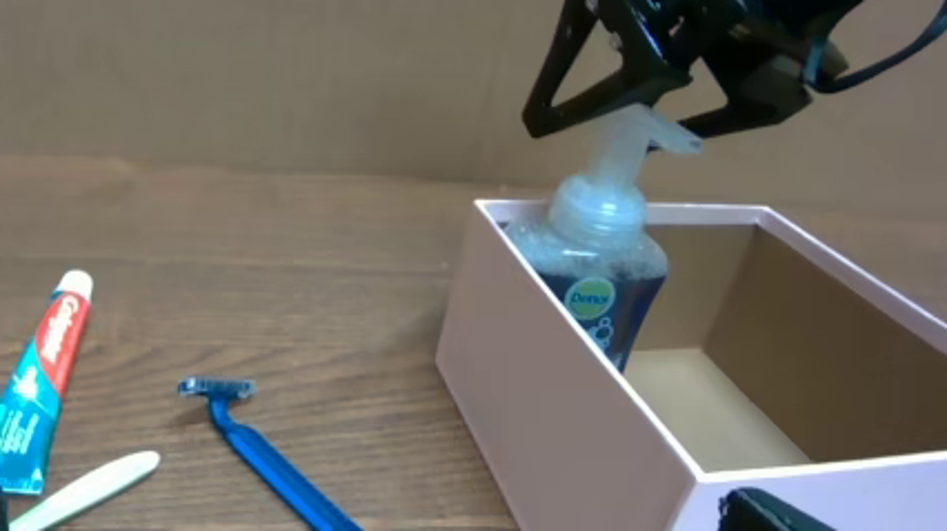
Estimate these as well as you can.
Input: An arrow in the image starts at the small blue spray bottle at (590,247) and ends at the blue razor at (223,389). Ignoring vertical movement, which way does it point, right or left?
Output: left
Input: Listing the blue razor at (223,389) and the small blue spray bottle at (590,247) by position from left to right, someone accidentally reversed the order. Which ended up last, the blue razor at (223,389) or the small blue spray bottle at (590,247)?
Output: the blue razor
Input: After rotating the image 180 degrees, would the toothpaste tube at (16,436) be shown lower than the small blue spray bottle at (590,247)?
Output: no
